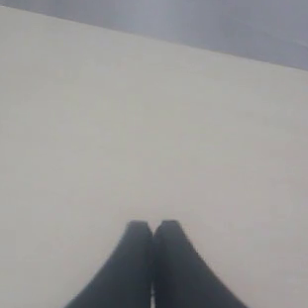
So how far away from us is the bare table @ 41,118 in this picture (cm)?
47.1 centimetres
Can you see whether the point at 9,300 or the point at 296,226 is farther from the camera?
The point at 296,226
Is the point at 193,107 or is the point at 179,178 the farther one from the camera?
The point at 193,107
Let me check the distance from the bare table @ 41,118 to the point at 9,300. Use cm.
20.7 centimetres
